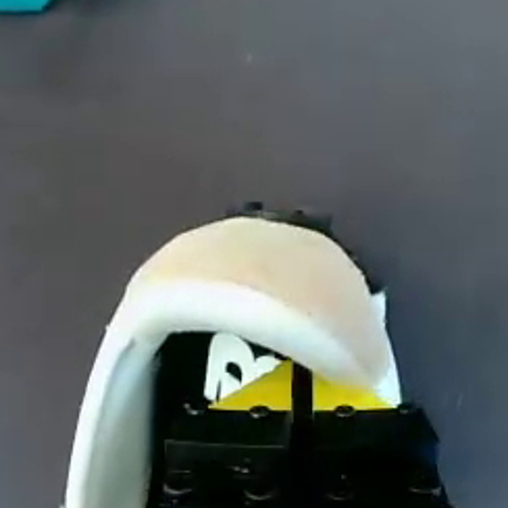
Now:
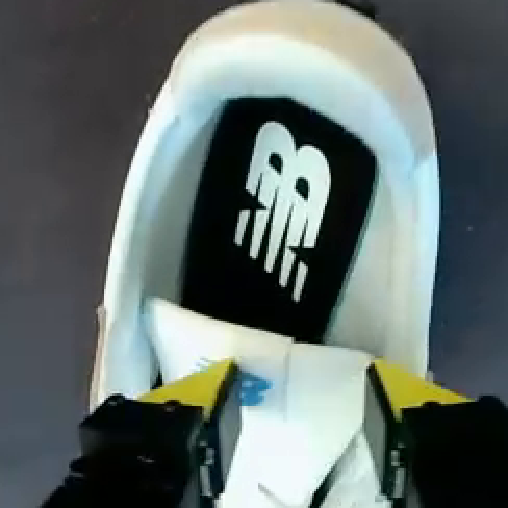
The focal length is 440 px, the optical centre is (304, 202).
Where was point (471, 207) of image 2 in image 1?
[445, 374]
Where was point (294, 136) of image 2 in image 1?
[250, 345]
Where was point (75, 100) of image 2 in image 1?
[41, 292]
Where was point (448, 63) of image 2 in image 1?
[404, 236]
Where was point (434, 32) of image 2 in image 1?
[386, 207]
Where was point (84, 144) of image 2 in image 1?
[51, 336]
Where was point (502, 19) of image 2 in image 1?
[453, 181]
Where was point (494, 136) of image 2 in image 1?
[459, 300]
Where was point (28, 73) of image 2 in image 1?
out of view
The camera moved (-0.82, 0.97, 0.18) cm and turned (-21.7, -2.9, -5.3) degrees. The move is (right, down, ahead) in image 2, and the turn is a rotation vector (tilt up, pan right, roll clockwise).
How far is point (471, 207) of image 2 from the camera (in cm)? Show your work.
Match in image 1: (445, 374)
Lens distortion: too large to triangulate
Estimated depth: about 19.0 cm
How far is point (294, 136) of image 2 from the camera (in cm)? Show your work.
Match in image 1: (250, 345)
Lens distortion: too large to triangulate
Estimated depth: about 14.8 cm
